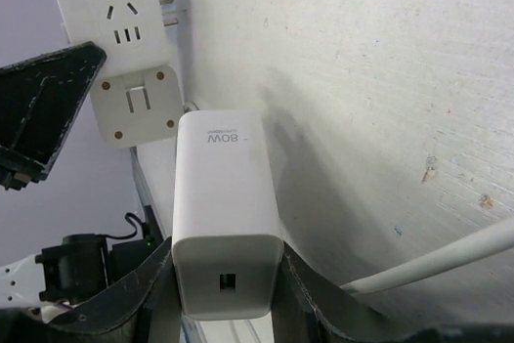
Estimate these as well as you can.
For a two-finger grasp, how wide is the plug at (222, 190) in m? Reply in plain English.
That'd be about 0.029 metres.
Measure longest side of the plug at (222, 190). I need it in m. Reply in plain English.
Best guess, 0.071 metres.
